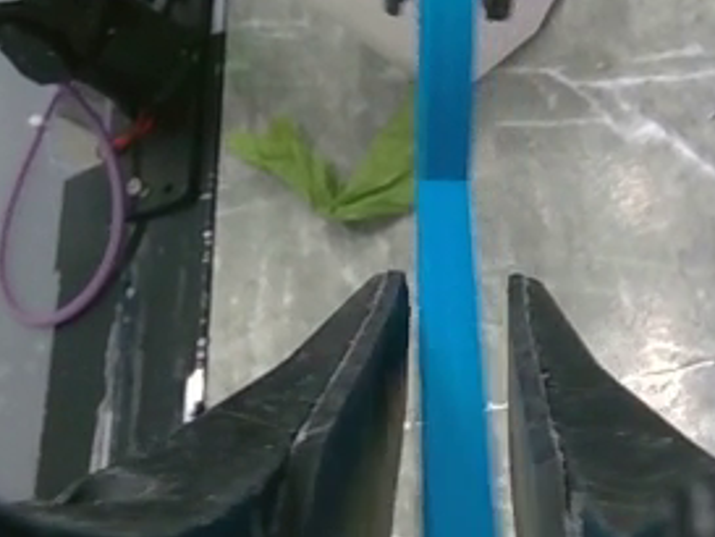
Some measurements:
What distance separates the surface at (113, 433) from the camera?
597 millimeters
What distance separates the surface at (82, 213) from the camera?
676 millimeters
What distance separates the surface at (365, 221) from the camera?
543 millimeters
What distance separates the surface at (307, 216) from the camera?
567 millimeters
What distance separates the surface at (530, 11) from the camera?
501 millimeters
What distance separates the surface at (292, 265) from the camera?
563 millimeters
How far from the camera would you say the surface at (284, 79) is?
614 millimeters
